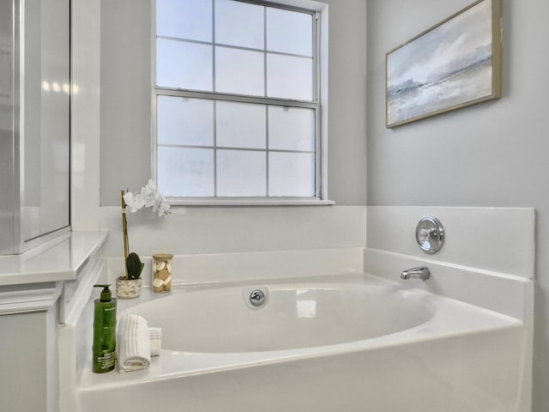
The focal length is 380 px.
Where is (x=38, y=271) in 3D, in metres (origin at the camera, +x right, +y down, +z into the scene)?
(-0.48, 0.13, 0.77)

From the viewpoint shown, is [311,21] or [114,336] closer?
[114,336]

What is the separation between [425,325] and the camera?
1.38 m

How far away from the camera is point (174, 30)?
7.07 ft

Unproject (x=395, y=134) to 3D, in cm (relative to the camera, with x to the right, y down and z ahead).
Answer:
(68, -41, 216)

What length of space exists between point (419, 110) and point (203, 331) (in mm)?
1529

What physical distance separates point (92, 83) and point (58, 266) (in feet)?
4.49

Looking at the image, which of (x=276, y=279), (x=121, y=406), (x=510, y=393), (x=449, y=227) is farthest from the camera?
(x=276, y=279)

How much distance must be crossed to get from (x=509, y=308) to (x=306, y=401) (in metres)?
0.90

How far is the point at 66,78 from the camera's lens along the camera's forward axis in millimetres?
1739

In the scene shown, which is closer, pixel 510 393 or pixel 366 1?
pixel 510 393

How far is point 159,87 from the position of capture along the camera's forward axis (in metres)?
2.08

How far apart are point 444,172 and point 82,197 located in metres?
1.75

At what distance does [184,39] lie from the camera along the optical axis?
7.14ft

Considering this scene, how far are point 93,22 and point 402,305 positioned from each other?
206 centimetres

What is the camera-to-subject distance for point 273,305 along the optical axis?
197cm

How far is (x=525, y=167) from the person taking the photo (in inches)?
56.1

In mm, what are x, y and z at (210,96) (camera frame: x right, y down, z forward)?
(-367, -629, 2193)

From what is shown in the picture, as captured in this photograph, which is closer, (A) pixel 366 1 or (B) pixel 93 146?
(B) pixel 93 146

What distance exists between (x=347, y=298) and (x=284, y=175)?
84 centimetres

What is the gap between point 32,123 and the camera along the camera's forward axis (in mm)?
1121

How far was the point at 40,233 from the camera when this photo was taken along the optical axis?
1242mm

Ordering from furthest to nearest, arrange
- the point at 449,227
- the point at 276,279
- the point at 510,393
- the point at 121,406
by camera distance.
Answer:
the point at 276,279 → the point at 449,227 → the point at 510,393 → the point at 121,406
